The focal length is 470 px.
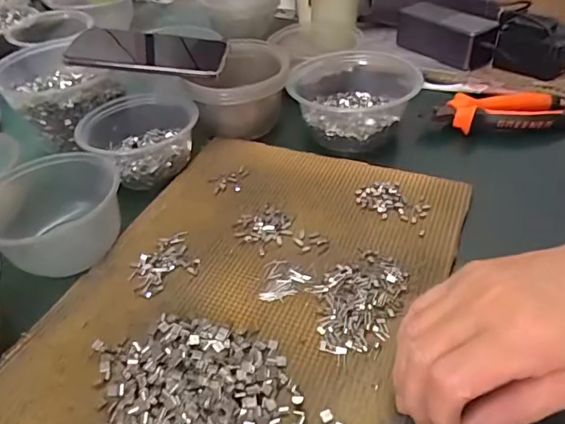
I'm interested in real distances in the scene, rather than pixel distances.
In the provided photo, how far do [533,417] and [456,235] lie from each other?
0.561 ft

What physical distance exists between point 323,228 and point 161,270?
0.135 m

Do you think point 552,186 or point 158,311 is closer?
point 158,311

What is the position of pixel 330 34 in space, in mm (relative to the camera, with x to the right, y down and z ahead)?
(66, -247, 658)

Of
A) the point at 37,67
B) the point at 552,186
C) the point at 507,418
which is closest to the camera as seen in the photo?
the point at 507,418

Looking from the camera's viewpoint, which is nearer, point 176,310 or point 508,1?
point 176,310

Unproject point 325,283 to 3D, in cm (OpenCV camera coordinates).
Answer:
(3.2, 5.3, 34.7)

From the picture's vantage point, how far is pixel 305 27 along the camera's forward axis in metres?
0.650

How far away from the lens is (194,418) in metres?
0.269

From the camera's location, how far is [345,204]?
0.417 m

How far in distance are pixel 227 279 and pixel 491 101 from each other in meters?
0.354

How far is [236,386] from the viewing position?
0.285 metres

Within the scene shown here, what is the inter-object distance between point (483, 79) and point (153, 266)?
1.480ft

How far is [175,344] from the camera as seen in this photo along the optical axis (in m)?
0.314

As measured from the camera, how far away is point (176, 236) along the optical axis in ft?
1.314

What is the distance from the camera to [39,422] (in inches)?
11.26

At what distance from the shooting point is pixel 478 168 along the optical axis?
53.0 centimetres

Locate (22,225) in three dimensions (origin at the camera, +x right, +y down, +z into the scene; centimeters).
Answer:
(-24.1, 1.2, 43.9)

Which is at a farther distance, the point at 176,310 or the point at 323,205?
the point at 323,205

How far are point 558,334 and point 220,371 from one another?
0.186 m

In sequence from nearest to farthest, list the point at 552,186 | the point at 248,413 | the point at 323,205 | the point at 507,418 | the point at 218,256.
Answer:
the point at 507,418 < the point at 248,413 < the point at 218,256 < the point at 323,205 < the point at 552,186

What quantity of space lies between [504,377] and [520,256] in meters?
0.074

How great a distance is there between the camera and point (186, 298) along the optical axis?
1.149ft
